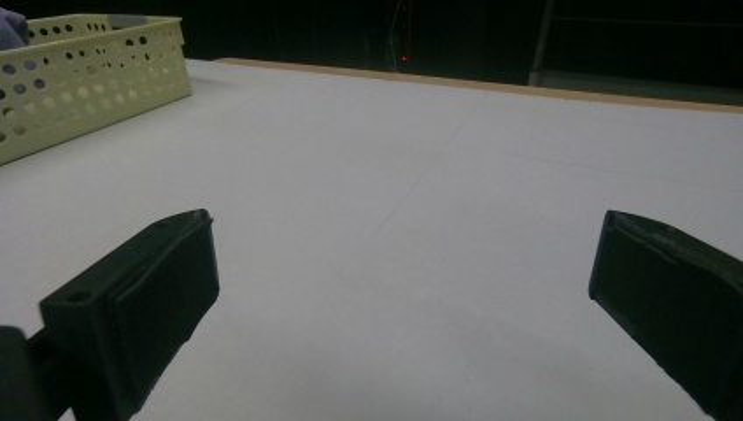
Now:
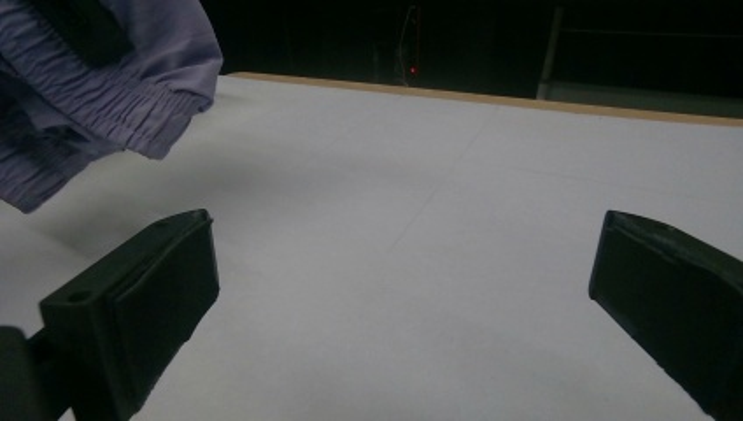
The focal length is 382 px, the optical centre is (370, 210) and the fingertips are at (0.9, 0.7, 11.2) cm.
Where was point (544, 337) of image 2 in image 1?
[535, 325]
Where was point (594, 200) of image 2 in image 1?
[587, 187]
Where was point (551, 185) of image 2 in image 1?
[541, 171]
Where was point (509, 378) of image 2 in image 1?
[497, 365]
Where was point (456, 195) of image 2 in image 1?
[444, 181]
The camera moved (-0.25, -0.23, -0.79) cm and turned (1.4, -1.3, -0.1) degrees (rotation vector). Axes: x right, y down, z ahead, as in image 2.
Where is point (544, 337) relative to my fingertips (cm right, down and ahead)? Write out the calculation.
Same point in image 1: (535, 325)
Lens distortion: small
With the camera's turn undone = (535, 325) rotated by (-1.4, 1.3, 0.1) degrees = (547, 337)
Parallax in x = 547 - 544 = 3 px, too small to triangulate
Depth: about 17.0 cm
Right of the camera = (x - centre x) * depth / focal length = (544 - 370) * 17.0 / 382 = 7.7 cm
Down from the camera = (y - centre y) * depth / focal length = (337 - 210) * 17.0 / 382 = 5.7 cm
From the fingertips = (right, down, depth) - fingertips = (7.7, 5.7, 17.0) - (0.9, 0.7, 11.2) = (6.8, 5.0, 5.8) cm
Is that point where the fingertips would close? no
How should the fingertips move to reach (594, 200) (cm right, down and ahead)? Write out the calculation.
Same point in image 1: (587, 187)
Lens distortion: small
With the camera's turn undone = (587, 187) rotated by (-1.4, 1.3, 0.1) degrees = (598, 197)
Parallax in x = 598 - 594 = 4 px, too small to triangulate
Depth: about 26.2 cm
Right of the camera: about 15.5 cm
Down from the camera: about -0.6 cm
From the fingertips = (right, down, depth) - fingertips = (15.5, -0.6, 26.2) - (0.9, 0.7, 11.2) = (14.6, -1.3, 15.0) cm
Is that point where the fingertips would close? no
